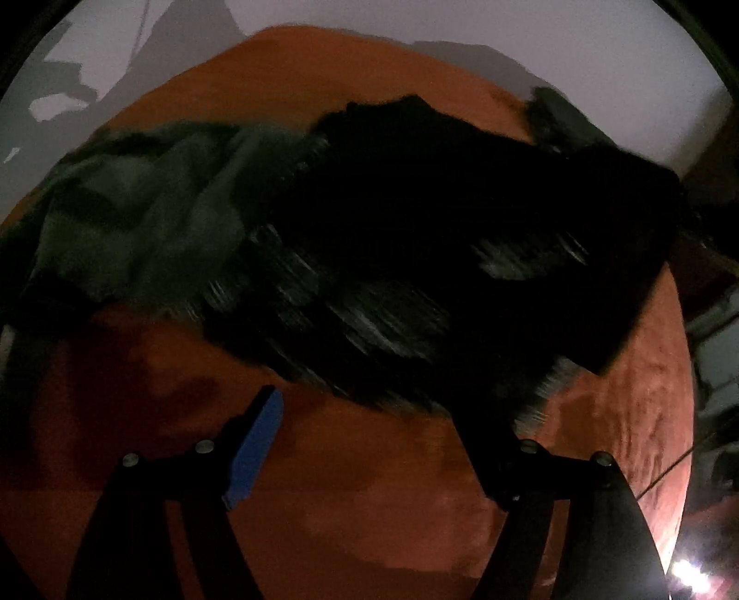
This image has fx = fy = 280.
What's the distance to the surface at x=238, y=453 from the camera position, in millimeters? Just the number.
73
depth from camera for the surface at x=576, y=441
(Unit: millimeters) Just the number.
231
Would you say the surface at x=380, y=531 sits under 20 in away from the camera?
yep
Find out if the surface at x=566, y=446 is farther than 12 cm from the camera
yep
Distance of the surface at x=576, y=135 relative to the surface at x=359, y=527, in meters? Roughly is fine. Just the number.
0.90
